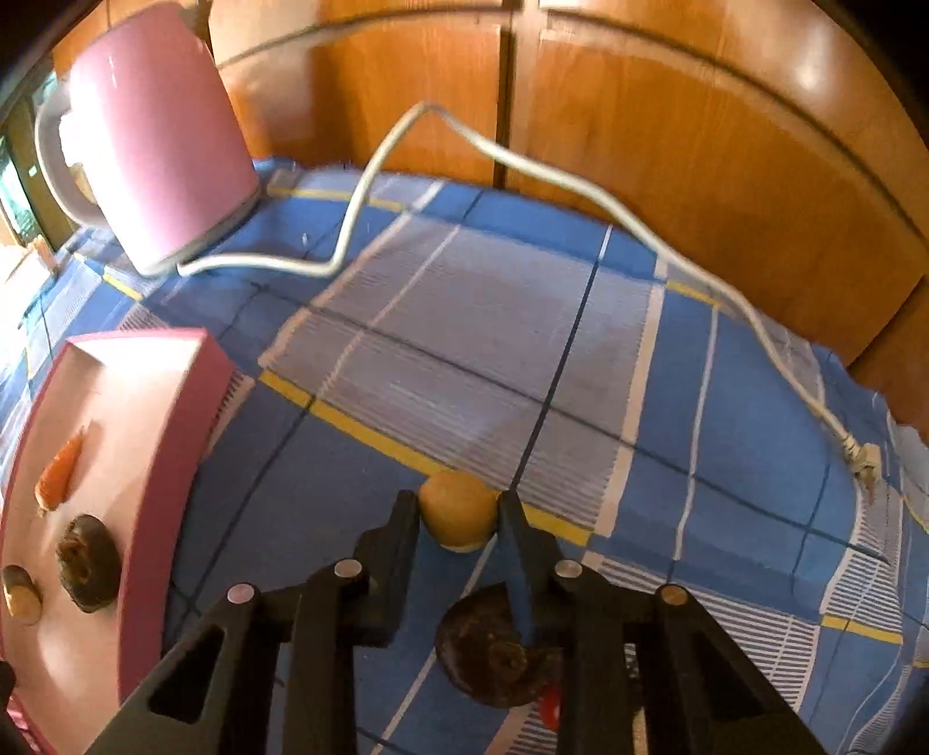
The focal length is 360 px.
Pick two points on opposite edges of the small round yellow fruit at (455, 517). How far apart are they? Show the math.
Actual size ≈ 2.7 cm
Opposite edges: (450, 551), (462, 471)
Size in pixels = √((462 − 450)² + (551 − 471)²) = 81 px
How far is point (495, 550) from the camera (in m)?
0.12
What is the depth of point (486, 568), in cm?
11.9
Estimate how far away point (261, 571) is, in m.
0.11
